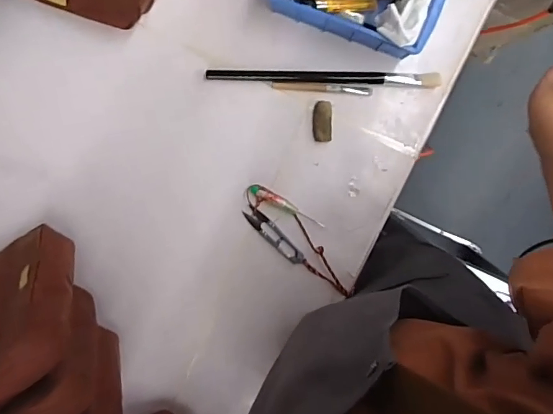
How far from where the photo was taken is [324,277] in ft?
1.983

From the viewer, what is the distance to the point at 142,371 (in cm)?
63.8

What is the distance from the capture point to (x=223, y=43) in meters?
0.567

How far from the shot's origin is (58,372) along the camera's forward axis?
1.484 ft

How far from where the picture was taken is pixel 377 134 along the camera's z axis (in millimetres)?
581

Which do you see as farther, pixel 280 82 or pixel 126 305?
pixel 126 305

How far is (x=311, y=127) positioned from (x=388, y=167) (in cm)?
11.6

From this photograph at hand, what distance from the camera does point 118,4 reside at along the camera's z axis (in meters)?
0.523

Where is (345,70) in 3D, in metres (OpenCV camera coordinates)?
(0.090, -0.178, 0.571)

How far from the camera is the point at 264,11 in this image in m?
0.572

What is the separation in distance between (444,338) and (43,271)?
43.2 centimetres

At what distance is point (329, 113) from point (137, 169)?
274mm

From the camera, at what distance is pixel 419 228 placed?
1.356m

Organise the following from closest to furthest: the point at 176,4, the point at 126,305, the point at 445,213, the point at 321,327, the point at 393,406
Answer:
1. the point at 393,406
2. the point at 321,327
3. the point at 176,4
4. the point at 126,305
5. the point at 445,213

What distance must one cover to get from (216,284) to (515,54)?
917mm

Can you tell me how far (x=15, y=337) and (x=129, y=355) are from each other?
0.224 m

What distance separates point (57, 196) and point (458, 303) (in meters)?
0.530

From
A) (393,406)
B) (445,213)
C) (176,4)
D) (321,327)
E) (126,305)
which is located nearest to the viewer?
(393,406)

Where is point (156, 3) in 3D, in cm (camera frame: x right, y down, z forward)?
(-15.5, -26.3, 57.0)

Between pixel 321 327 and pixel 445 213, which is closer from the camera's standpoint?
pixel 321 327

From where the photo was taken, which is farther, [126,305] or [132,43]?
[126,305]

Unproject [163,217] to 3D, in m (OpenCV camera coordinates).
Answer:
(-0.159, 0.015, 0.621)

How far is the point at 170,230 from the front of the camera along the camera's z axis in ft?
2.047
